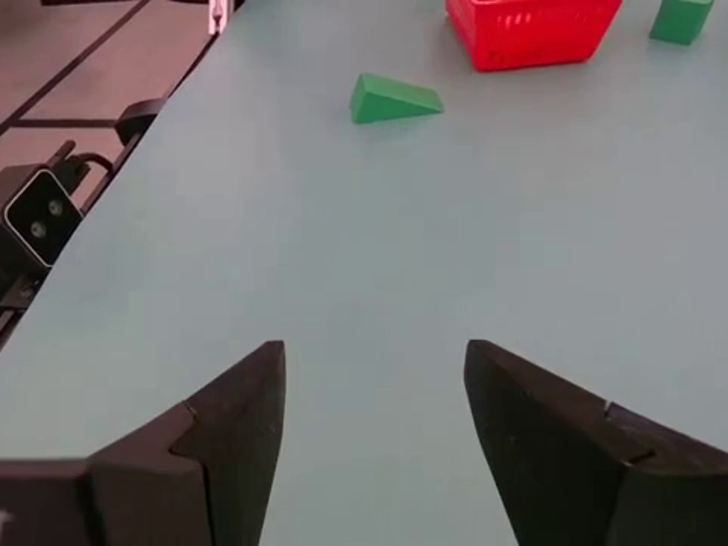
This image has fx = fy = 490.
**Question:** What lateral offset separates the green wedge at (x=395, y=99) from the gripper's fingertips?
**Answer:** right 1.3 inches

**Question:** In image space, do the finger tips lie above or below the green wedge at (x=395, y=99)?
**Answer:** below

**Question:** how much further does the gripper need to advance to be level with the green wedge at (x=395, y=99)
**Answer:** 10.3 inches

